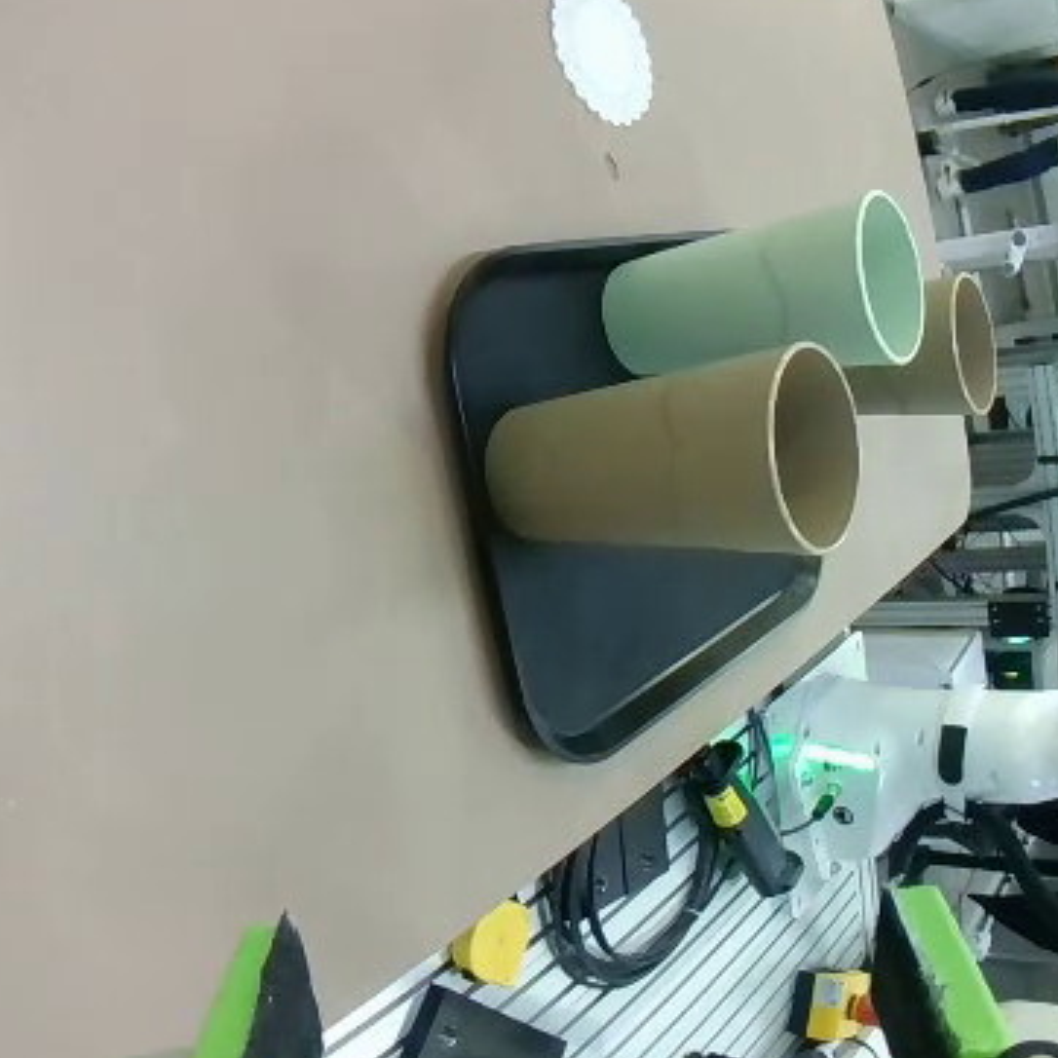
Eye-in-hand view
Sliding the mint cup near <831, 279> over to the black tray near <609, 629> would move it in the image in this vertical direction: down.
Measured against the black tray near <609, 629>, the mint cup near <831, 279> falls to the right in the image.
In image terms, the vertical direction the mint cup near <831, 279> must move to reach the brown cup near <732, 454> is down.
To reach the horizontal middle of the picture, the brown cup near <732, 454> must slide left.
